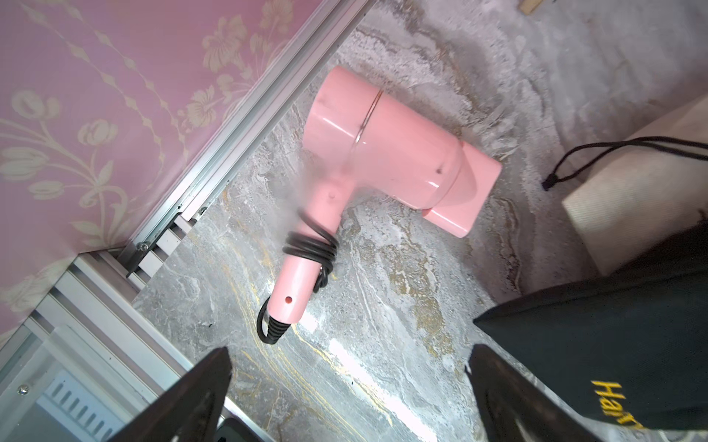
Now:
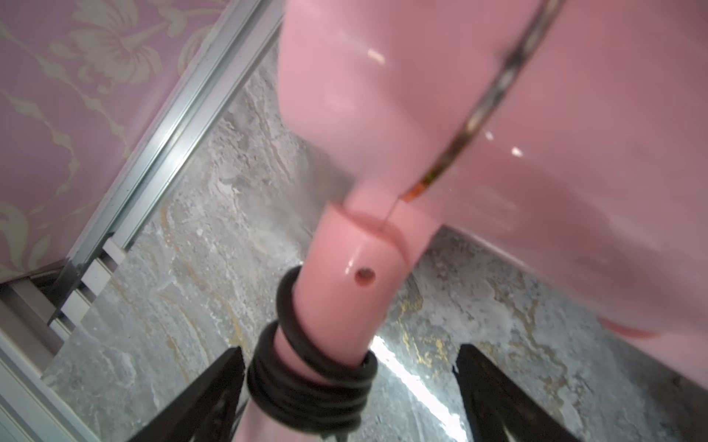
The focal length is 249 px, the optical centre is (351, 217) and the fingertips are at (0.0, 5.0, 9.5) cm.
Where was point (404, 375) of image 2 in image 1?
[354, 268]
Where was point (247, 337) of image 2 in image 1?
[271, 258]
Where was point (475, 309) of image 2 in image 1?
[384, 229]
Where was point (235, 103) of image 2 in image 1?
[267, 137]
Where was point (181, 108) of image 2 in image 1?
[221, 140]
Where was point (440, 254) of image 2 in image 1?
[366, 204]
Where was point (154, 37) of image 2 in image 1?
[216, 104]
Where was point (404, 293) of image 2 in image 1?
[351, 224]
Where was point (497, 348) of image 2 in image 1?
[395, 247]
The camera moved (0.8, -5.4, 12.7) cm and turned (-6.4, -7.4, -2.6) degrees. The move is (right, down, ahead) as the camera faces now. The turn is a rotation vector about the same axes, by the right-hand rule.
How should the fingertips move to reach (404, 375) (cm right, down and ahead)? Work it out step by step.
Same point in image 1: (354, 268)
Lens distortion: small
Corrected for the turn = (354, 268) rotated by (6.4, 7.4, 2.6) degrees = (384, 241)
Disparity in y = 241 − 375 = -134 px
Pixels from centre = 241 − 217 = 24 px
Depth = (focal length × move down − pixels from centre × move ahead) / disparity = (249 × (-5.4) − 24 × 12.7) / (-134) = (-1344.6 − 304.8) / (-134) = -1649.4 / (-134) = 12.3 cm
Right of the camera ≈ 2.6 cm
Down from the camera ≈ 7.4 cm
Offset = (right, down, depth) − fingertips = (2.6, 7.4, 12.3) − (0.0, 5.0, 9.5) = (2.6, 2.4, 2.8) cm
Between the fingers? no
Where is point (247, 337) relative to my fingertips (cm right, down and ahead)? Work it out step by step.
Same point in image 1: (271, 258)
Lens distortion: small
Corrected for the turn = (271, 258) rotated by (6.4, 7.4, 2.6) degrees = (305, 226)
Disparity in y = 226 − 337 = -111 px
Pixels from centre = 226 − 217 = 9 px
Depth = (focal length × move down − pixels from centre × move ahead) / disparity = (249 × (-5.4) − 9 × 12.7) / (-111) = (-1344.6 − 114.3) / (-111) = -1458.9 / (-111) = 13.1 cm
Right of the camera ≈ -5.5 cm
Down from the camera ≈ 6.0 cm
Offset = (right, down, depth) − fingertips = (-5.5, 6.0, 13.1) − (0.0, 5.0, 9.5) = (-5.5, 1.0, 3.6) cm
Between the fingers? no
